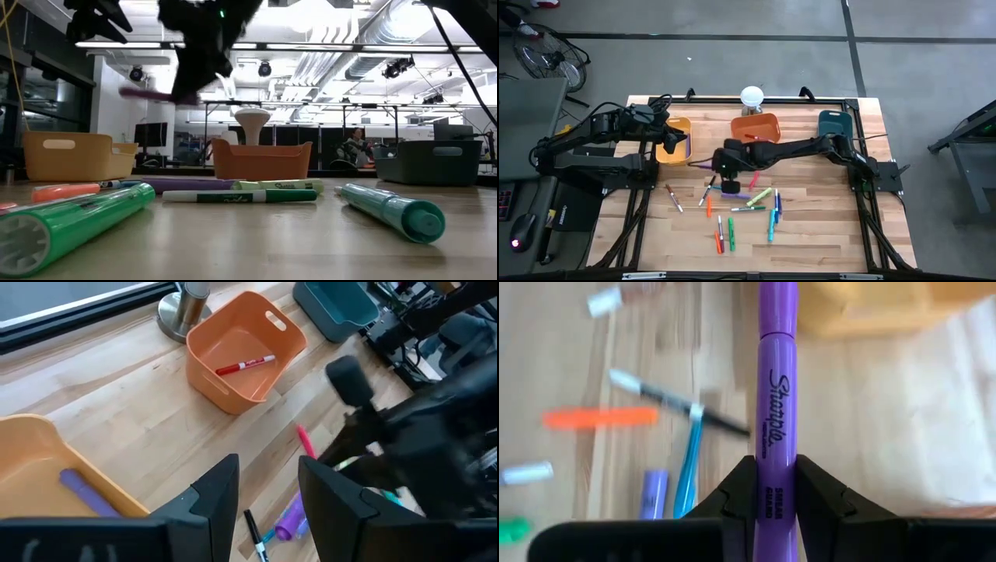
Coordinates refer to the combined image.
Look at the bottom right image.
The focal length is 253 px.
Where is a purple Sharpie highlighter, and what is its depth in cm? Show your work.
Location: (776, 430)
Edges: (756, 422), (796, 422)
Size in pixels = 796 - 756 = 40 px
Actual size: about 1.5 cm
Distance from the camera = focal length * actual size / size in pixels = 253 * 1.5 / 40 = 9.5 cm
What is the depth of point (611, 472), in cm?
20.9
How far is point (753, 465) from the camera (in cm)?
9.4
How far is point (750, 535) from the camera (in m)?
0.08
